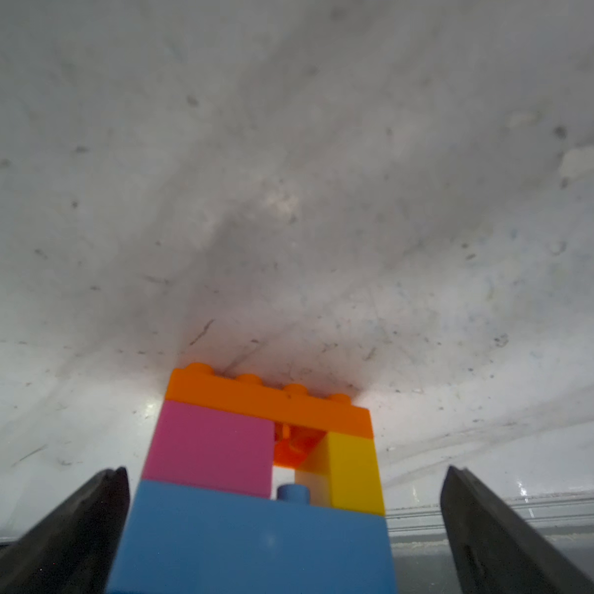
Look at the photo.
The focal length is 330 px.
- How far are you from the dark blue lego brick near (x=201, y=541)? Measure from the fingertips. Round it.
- 0.03 meters.
